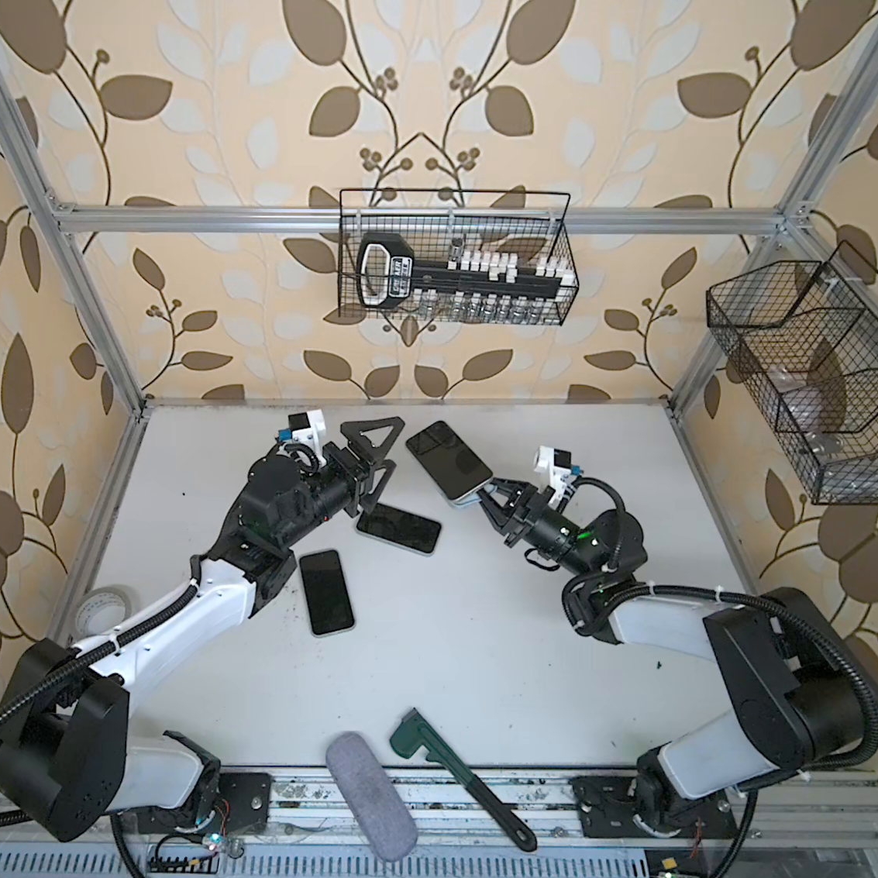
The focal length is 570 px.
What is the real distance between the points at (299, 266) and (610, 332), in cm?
61.4
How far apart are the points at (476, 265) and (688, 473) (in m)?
0.625
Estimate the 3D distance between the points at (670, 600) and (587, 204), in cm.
65.2
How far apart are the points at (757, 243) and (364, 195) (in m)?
0.673
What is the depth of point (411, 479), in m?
0.784
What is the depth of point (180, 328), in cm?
112.3
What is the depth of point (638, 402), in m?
1.243
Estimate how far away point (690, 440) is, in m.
1.218
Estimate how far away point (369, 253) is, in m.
0.821
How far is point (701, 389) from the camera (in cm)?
119.5
